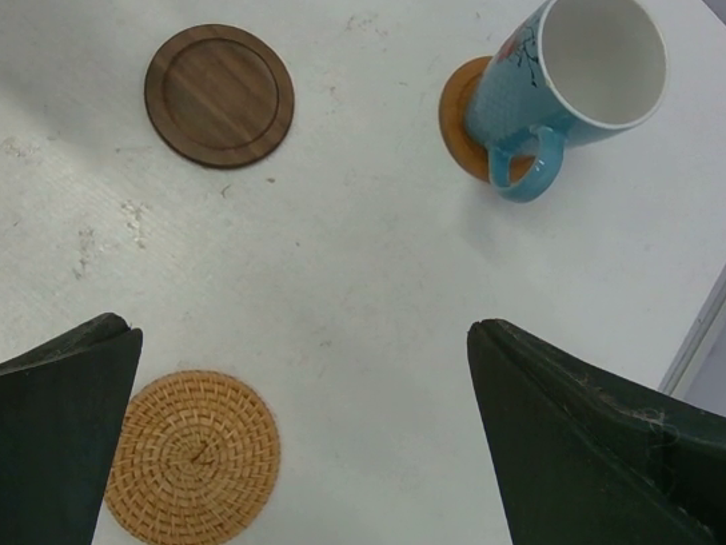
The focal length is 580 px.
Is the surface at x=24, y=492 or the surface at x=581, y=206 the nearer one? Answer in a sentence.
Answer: The nearer to the camera, of the surface at x=24, y=492 and the surface at x=581, y=206, is the surface at x=24, y=492.
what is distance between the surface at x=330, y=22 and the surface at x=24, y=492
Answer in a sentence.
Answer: The segment joining the surface at x=330, y=22 and the surface at x=24, y=492 has a length of 35.3 cm.
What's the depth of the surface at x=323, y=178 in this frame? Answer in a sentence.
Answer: In camera coordinates, the surface at x=323, y=178 has a depth of 36.6 cm.
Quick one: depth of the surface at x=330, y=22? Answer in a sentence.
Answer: The camera sees the surface at x=330, y=22 at a depth of 37.7 cm.
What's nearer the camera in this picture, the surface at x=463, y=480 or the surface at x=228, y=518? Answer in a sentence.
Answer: Of the two, the surface at x=463, y=480 and the surface at x=228, y=518, the one nearest the camera is the surface at x=228, y=518.
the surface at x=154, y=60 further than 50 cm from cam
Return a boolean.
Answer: False
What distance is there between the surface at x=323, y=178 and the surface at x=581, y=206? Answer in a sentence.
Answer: The segment joining the surface at x=323, y=178 and the surface at x=581, y=206 has a length of 19.5 cm.
